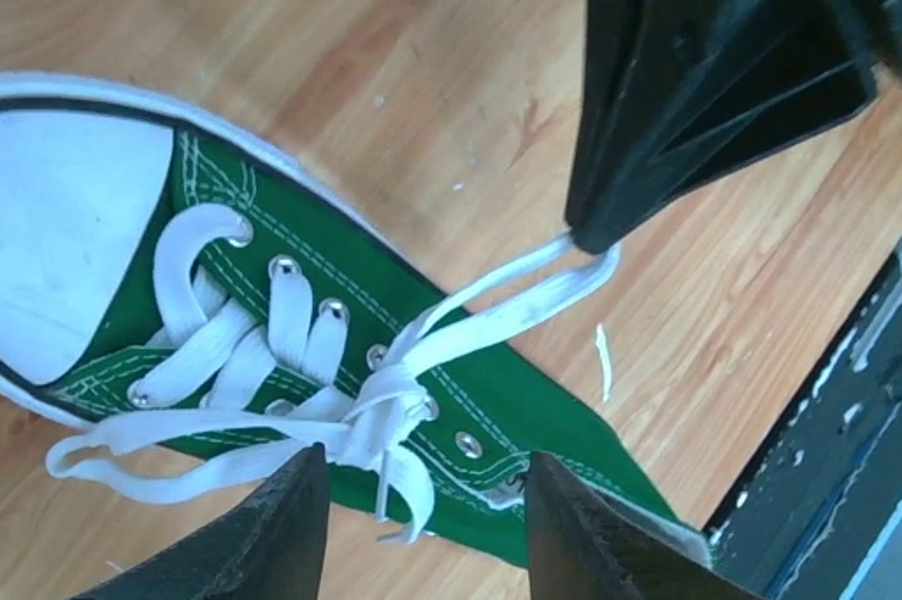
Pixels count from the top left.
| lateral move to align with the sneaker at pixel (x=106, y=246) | 77 millimetres left |
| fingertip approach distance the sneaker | 57 millimetres |
